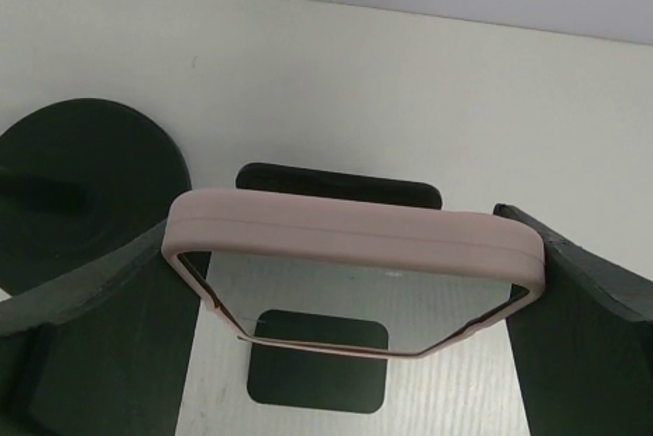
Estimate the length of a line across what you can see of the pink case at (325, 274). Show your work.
True size ≈ 7.4 cm
Edges: (167, 259), (538, 296)
Apparent size = sqrt((538 - 167)^2 + (296 - 259)^2) = 373 px
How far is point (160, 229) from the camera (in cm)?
12.4
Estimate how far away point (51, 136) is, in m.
0.288
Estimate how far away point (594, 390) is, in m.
0.085
